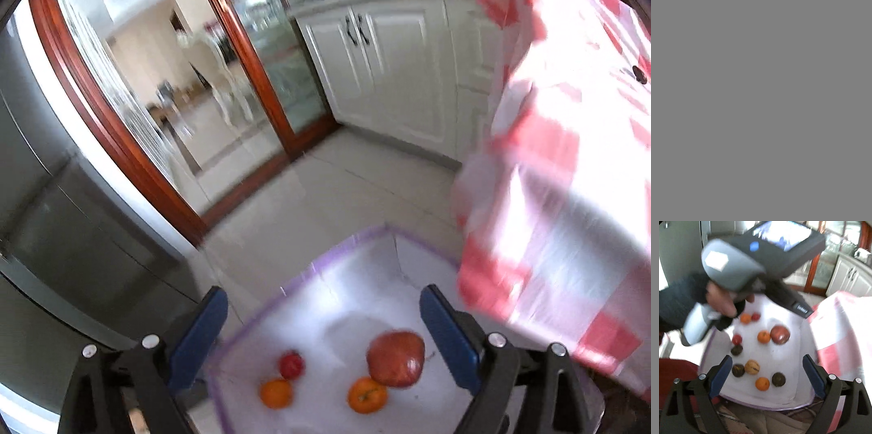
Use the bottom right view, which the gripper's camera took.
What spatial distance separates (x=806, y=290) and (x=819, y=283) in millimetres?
256

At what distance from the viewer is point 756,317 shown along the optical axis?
0.411 m

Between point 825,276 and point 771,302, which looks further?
point 825,276

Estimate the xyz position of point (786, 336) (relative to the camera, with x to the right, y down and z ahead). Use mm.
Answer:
(68, 29, 330)

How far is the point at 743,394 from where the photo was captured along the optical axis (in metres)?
0.240

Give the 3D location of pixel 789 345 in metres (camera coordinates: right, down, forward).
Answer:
(0.084, 0.065, 0.346)

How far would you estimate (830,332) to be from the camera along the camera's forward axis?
0.150m

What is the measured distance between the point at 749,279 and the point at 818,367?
94 millimetres

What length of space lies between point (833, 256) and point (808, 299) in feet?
2.668

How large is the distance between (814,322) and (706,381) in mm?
200

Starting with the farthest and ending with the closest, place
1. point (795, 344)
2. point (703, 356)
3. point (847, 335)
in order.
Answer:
point (795, 344), point (703, 356), point (847, 335)

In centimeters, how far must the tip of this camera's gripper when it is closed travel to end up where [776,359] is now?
20.1

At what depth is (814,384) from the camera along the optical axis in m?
0.074

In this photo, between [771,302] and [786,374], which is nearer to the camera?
[786,374]

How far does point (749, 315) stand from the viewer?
1.342ft

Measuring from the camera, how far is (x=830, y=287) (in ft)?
3.761

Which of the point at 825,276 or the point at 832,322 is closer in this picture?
the point at 832,322

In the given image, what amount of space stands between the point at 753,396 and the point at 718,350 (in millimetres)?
176

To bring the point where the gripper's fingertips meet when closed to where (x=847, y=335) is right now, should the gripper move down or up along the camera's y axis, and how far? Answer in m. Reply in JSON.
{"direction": "up", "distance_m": 0.028}

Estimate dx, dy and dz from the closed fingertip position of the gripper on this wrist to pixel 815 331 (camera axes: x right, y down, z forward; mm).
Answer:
(92, -31, 48)

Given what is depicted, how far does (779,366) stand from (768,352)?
0.202 feet

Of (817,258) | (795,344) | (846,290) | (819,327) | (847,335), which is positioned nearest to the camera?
(847,335)

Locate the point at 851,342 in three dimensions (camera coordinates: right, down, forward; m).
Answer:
(0.127, 0.021, 0.107)

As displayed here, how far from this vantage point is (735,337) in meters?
0.346

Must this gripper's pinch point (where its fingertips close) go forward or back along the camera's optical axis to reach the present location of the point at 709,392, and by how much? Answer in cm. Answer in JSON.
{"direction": "back", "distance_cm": 7.5}

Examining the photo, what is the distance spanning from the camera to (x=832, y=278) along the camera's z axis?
104.0 cm

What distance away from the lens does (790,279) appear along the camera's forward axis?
1.701m
